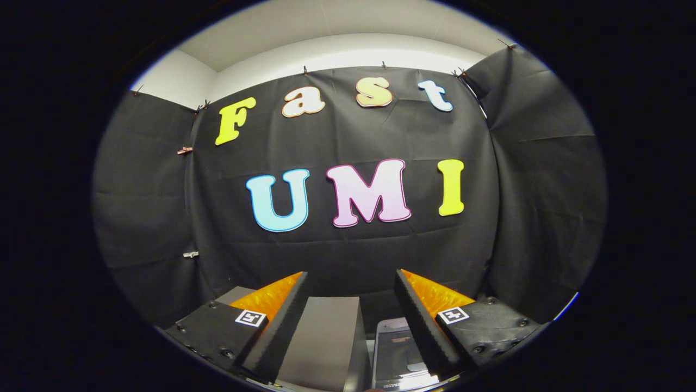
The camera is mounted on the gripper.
So how far away from us is the black cloth wall at (348, 250) in this picture? Reply in plain English.
The distance between the lens and the black cloth wall at (348, 250) is 31.8 in.
For the log: distance between the spot at (484, 296) and the black cloth wall at (348, 250)? Reply in plain English.
The distance from the spot at (484, 296) to the black cloth wall at (348, 250) is 38.3 in.
For this image, determine the depth of the spot at (336, 79). Reply in plain English.
The camera sees the spot at (336, 79) at a depth of 31.3 in.
